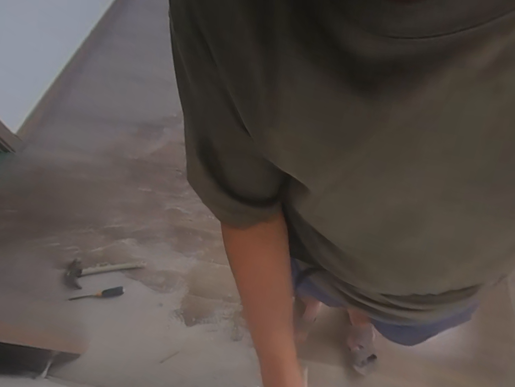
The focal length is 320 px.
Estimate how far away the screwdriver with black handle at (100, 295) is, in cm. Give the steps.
Endpoints: (69, 300), (124, 288)
Actual size ≈ 22.3 cm
Size in pixels = √((124 − 69)² + (300 − 288)²) = 56 px
Distance = focal length × actual size / size in pixels = 320 × 22.3 / 56 = 127.4 cm
